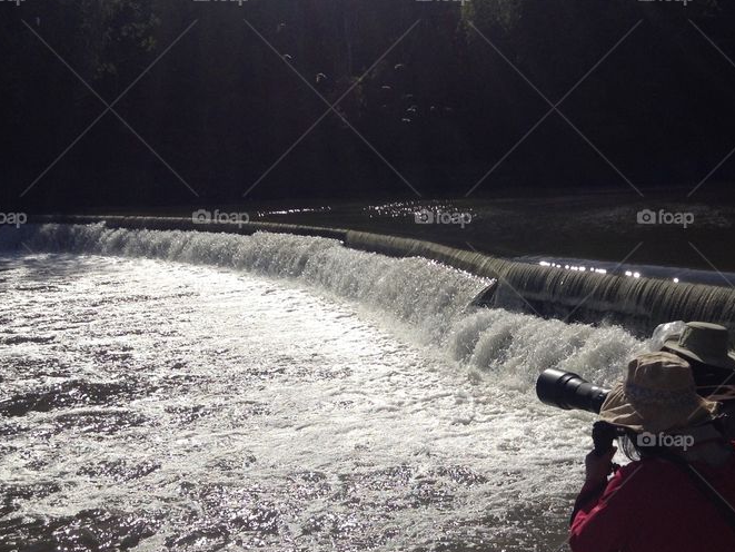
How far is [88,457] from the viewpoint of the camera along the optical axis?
765 centimetres

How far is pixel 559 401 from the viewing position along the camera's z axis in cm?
292

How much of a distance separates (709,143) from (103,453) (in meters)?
26.4

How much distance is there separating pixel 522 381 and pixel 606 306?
112 centimetres

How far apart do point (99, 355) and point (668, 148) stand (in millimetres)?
23809

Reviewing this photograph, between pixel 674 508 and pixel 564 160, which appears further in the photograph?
pixel 564 160

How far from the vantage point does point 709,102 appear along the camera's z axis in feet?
103

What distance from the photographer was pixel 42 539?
6.15 metres

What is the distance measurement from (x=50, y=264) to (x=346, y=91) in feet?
51.0

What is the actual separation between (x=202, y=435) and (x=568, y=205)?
46.1ft

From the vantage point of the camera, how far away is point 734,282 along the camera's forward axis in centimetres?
913

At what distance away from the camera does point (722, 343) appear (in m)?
2.93

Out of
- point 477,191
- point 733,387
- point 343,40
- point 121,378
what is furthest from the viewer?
point 343,40

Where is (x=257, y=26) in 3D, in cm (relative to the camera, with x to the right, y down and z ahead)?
(-347, -790, 3390)

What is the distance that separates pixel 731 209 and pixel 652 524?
55.6 ft

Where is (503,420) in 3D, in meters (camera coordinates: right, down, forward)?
(1.06, 1.13, 8.26)

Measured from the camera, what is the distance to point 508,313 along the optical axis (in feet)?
34.7

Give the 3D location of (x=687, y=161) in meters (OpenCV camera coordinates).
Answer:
(9.20, -3.28, 30.11)

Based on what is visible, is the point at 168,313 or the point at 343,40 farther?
the point at 343,40

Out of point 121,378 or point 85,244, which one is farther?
point 85,244

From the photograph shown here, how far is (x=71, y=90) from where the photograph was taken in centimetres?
3039

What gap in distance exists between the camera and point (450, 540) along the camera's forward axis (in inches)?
228

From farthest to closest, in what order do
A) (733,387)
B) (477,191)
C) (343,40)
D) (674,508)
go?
(343,40) → (477,191) → (733,387) → (674,508)
